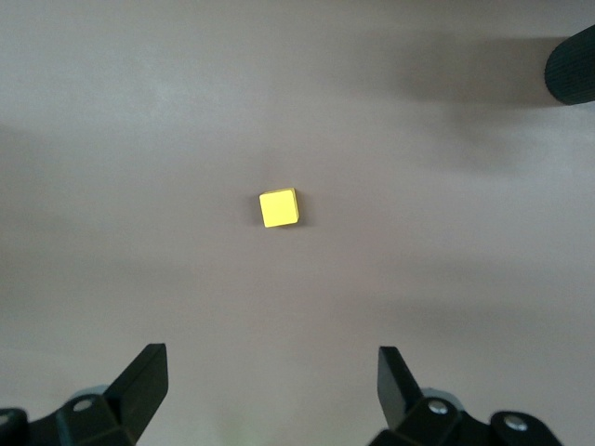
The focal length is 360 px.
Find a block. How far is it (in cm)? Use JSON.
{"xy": [279, 208], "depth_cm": 53.0}
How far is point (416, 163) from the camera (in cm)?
55.7
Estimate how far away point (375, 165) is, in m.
0.56
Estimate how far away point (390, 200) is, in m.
0.57
